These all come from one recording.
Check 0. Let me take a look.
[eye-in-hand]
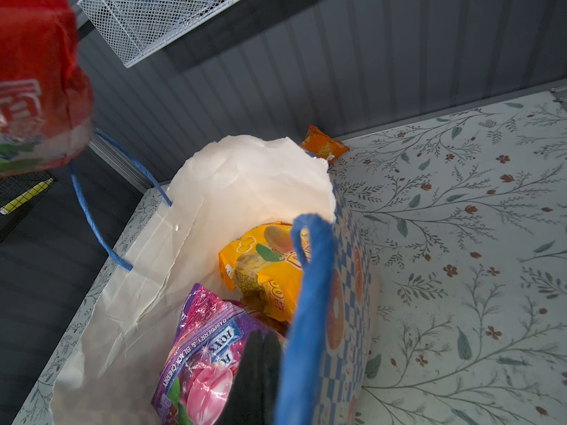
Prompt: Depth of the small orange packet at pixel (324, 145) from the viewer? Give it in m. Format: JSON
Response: {"result_m": 0.572}

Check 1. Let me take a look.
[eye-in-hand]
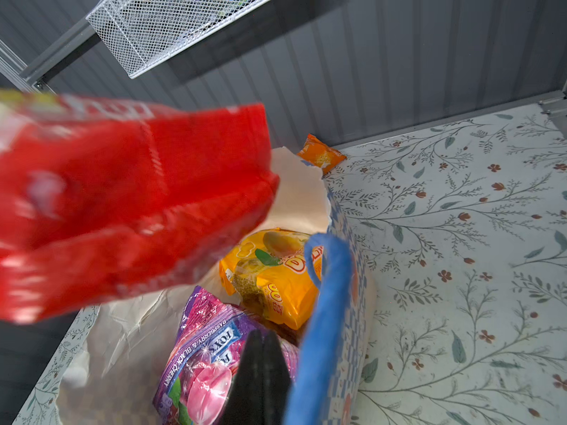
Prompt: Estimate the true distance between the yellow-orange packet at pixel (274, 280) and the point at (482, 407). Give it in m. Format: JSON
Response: {"result_m": 0.265}

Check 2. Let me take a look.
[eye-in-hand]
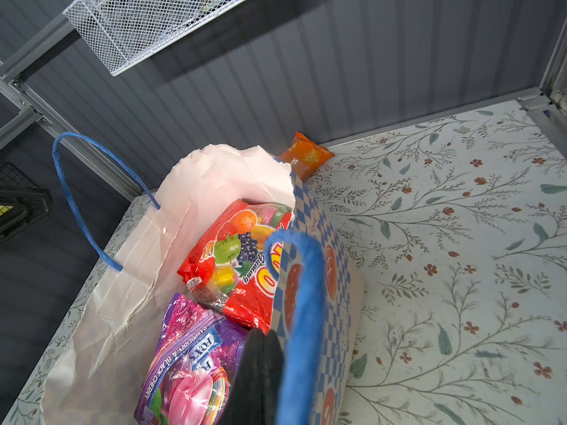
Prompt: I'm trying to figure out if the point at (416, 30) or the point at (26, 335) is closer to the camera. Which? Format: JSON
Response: {"result": "point at (416, 30)"}

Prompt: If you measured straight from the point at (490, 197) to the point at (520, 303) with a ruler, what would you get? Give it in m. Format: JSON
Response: {"result_m": 0.156}

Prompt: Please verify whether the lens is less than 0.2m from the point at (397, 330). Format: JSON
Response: {"result": false}

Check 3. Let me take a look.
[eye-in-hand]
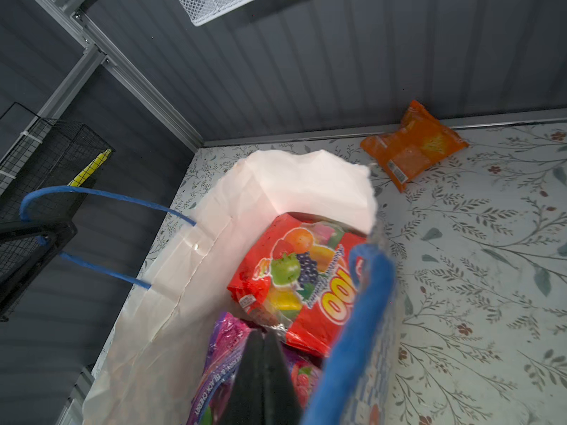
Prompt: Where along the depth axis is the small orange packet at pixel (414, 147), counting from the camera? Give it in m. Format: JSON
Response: {"result_m": 0.462}

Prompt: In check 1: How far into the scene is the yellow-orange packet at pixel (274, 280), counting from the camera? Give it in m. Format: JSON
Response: {"result_m": 0.263}

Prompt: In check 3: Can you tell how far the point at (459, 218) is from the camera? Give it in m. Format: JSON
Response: {"result_m": 0.416}

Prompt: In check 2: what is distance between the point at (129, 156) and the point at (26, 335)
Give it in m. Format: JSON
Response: {"result_m": 0.548}

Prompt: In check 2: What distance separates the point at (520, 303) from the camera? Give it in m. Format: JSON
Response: {"result_m": 0.323}

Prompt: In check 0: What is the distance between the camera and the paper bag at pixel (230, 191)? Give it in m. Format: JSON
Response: {"result_m": 0.302}

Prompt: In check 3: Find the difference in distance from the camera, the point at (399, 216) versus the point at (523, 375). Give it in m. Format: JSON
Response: {"result_m": 0.137}

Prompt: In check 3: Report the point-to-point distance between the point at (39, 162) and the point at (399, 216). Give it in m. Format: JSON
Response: {"result_m": 0.779}

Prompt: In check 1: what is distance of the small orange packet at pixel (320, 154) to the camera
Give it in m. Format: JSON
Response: {"result_m": 0.588}

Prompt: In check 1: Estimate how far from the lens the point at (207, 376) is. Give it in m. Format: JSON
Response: {"result_m": 0.204}

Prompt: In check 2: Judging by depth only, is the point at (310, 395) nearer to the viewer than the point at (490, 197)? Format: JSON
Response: {"result": true}

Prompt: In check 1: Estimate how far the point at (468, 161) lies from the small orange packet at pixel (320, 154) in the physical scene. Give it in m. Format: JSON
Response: {"result_m": 0.281}

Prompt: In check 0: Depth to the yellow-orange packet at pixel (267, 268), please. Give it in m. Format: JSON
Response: {"result_m": 0.273}

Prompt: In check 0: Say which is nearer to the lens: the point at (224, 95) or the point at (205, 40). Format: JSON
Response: {"result": "point at (205, 40)"}

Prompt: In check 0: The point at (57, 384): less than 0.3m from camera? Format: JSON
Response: {"result": true}

